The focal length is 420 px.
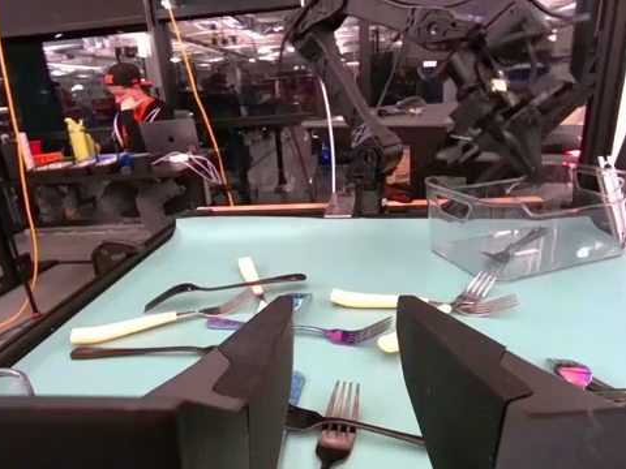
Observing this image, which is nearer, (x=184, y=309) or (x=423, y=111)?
(x=184, y=309)

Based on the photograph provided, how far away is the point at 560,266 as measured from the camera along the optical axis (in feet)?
1.793

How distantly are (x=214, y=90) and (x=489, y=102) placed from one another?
3295 millimetres

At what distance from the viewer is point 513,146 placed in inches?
22.46

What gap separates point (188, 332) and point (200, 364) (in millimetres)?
415

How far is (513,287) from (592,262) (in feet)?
0.468

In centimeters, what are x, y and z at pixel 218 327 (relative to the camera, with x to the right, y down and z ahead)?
(-10.5, 10.3, 46.4)

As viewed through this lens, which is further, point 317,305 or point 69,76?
point 69,76

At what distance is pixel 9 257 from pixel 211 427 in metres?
3.290

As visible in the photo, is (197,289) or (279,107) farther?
(279,107)

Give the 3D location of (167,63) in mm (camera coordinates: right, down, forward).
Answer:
(-1184, -1393, 3408)

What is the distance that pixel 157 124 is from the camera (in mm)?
2358

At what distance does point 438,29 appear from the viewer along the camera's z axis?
59.9 cm

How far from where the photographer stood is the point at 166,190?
97.73 inches

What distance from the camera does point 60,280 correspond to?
2793 millimetres

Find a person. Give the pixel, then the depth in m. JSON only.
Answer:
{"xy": [132, 97], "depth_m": 2.439}

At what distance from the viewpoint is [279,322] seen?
0.085 metres

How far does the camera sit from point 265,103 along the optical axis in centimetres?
353.7
